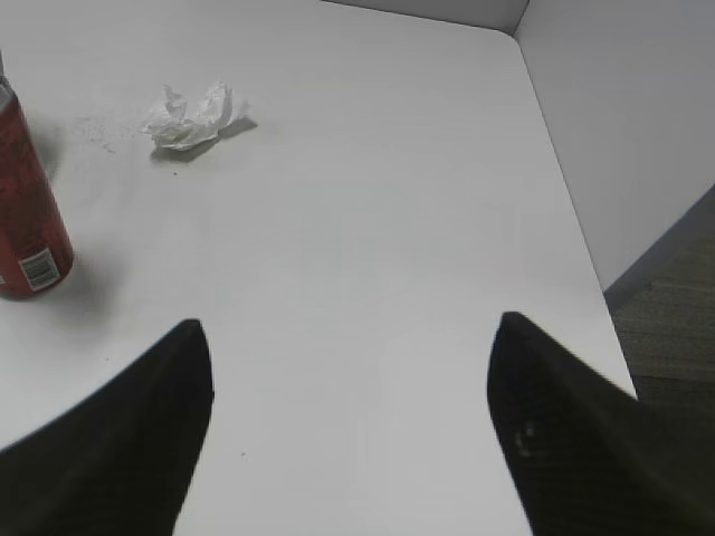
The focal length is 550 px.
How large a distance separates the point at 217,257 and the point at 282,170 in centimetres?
10.3

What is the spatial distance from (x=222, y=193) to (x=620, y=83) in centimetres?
33.0

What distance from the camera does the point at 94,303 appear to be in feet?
1.180

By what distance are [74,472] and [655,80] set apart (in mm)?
445

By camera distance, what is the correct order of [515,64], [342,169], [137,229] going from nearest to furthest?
[137,229] < [342,169] < [515,64]

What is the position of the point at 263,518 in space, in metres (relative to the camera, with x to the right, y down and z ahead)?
(-0.053, 0.147, 0.300)

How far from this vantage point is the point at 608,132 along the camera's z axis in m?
0.456

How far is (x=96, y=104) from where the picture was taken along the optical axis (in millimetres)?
470

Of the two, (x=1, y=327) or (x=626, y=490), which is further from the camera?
(x=1, y=327)

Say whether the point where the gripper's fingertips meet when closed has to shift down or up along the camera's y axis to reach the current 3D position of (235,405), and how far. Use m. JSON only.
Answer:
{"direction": "down", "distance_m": 0.071}

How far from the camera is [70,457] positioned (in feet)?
0.230

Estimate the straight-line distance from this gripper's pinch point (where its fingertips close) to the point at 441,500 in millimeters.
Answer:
241

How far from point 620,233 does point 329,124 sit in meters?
0.265

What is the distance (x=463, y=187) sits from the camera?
48.7cm

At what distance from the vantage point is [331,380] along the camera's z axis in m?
0.355

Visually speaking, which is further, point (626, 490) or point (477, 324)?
point (477, 324)

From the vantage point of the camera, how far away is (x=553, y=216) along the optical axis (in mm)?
484

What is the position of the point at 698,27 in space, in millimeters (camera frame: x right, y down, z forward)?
(223, -145, 363)

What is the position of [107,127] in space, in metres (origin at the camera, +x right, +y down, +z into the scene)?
(-0.208, -0.099, 0.456)

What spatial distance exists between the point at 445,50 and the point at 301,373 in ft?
1.381

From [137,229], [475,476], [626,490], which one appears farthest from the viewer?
[137,229]

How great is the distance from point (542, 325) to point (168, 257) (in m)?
0.278

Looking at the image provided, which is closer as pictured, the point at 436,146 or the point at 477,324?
the point at 477,324

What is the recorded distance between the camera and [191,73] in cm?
51.7

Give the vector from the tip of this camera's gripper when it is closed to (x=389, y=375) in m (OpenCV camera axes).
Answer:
(0.021, 0.060, 0.244)

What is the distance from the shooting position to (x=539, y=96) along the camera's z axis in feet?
1.923

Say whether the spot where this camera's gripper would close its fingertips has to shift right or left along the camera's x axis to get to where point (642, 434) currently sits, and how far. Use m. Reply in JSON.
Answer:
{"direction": "right", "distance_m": 0.040}
